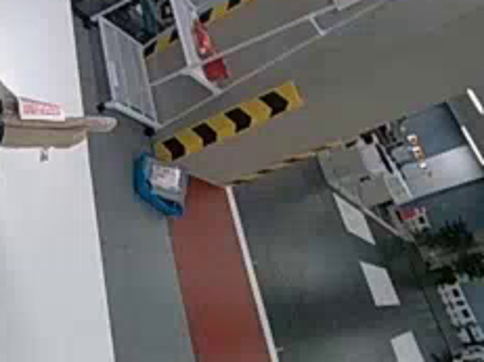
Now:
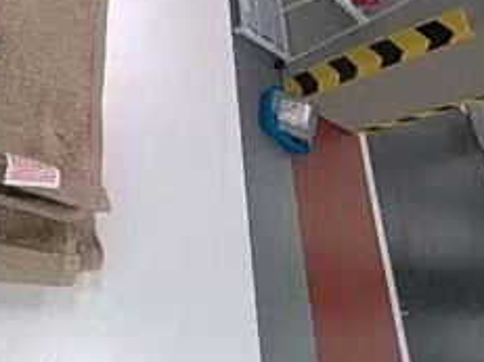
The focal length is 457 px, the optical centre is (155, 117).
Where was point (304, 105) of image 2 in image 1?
[174, 169]
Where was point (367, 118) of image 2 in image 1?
[230, 174]
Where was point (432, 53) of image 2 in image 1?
[274, 118]
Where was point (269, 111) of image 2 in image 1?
[142, 178]
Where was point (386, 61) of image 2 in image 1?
[239, 127]
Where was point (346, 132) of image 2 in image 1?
[215, 187]
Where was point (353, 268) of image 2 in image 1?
[230, 315]
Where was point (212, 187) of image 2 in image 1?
[80, 313]
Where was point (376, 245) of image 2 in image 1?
[248, 289]
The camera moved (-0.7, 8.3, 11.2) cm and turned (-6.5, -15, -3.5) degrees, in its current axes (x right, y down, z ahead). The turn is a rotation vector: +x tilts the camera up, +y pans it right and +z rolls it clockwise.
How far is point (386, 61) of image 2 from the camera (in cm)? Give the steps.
In image 1: (239, 127)
Lens distortion: small
Corrected for the turn = (239, 127) rotated by (6.5, 15, 3.5) degrees = (374, 83)
Parallax in y = 83 - 61 = 22 px
Pixels from centre = 83 - 117 = -34 px
Depth = (focal length · move down - pixels from centre · move ahead) / parallax = (457 · 8.3 - (-34) · 11.2) / 22 = (3793.1 - (-380.8)) / 22 = 4173.9 / 22 = 189.7 cm
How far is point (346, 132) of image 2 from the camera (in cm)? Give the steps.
In image 1: (215, 187)
Lens distortion: small
Corrected for the turn = (215, 187) rotated by (6.5, 15, 3.5) degrees = (339, 145)
Parallax in y = 145 - 132 = 13 px
Pixels from centre = 145 - 117 = 28 px
Depth = (focal length · move down - pixels from centre · move ahead) / parallax = (457 · 8.3 - 28 · 11.2) / 13 = (3793.1 - 313.6) / 13 = 3479.5 / 13 = 267.7 cm
